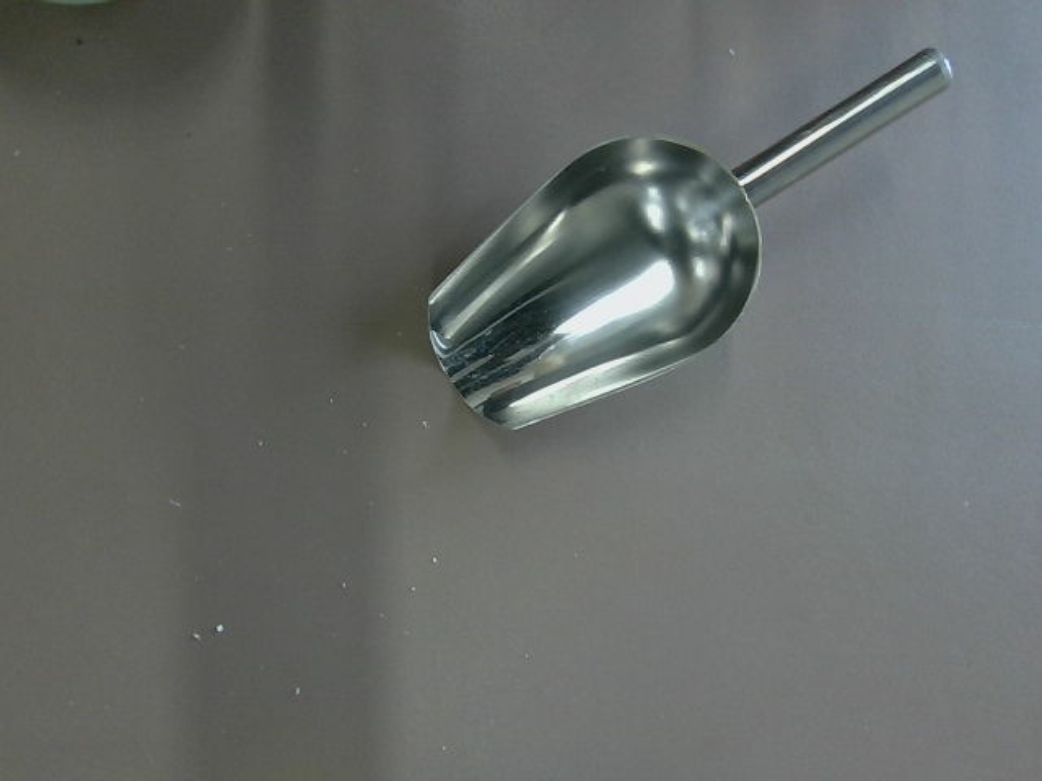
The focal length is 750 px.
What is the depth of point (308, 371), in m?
0.347
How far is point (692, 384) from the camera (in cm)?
35.4
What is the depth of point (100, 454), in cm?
34.3
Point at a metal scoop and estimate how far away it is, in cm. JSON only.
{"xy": [603, 326], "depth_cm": 32.5}
